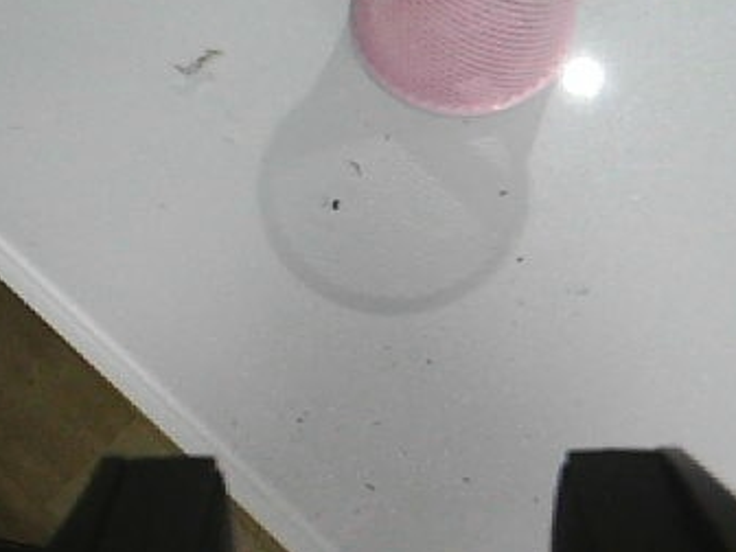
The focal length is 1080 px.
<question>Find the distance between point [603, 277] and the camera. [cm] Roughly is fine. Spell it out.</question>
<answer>thirty-six centimetres</answer>
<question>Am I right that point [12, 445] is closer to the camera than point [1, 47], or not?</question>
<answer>no</answer>
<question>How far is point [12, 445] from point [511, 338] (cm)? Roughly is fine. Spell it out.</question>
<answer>ninety-five centimetres</answer>
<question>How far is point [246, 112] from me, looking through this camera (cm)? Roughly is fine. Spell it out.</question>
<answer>thirty-eight centimetres</answer>
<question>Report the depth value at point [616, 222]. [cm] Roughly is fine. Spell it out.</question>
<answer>thirty-six centimetres</answer>
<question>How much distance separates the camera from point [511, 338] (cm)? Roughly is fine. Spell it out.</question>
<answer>thirty-five centimetres</answer>
